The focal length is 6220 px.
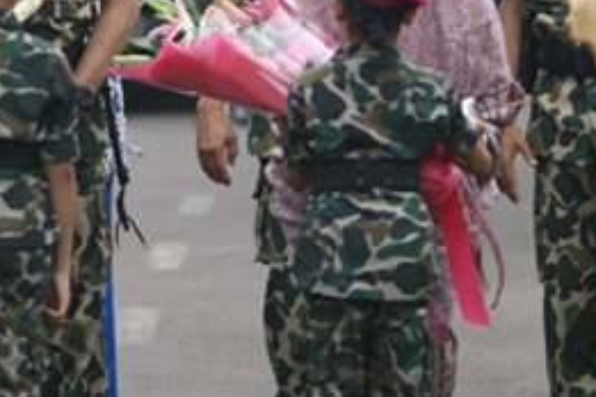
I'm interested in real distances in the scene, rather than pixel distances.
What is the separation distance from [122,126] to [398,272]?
8.49 feet

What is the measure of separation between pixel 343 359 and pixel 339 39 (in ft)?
5.00

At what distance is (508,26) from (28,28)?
202cm

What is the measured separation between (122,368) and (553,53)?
543 centimetres

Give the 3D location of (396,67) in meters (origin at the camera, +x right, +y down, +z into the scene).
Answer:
(0.24, -0.32, 15.08)

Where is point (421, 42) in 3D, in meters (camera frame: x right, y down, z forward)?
(0.33, -0.41, 16.50)

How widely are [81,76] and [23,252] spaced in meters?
1.37

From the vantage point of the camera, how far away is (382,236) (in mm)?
15067

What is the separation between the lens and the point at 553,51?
57.5 ft

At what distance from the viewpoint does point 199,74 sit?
52.4 ft

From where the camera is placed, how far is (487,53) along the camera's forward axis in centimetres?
1646

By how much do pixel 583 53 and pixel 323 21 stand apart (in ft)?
3.30

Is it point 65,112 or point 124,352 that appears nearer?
point 65,112

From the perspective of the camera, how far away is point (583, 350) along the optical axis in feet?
57.2

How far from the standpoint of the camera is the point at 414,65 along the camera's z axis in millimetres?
16126

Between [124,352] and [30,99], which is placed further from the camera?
[124,352]

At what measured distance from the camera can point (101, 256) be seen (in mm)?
16764

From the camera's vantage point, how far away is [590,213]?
684 inches

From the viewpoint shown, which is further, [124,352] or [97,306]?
[124,352]

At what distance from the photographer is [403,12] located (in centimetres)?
1506

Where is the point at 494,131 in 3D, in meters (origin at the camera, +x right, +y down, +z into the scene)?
(0.51, -0.17, 16.10)
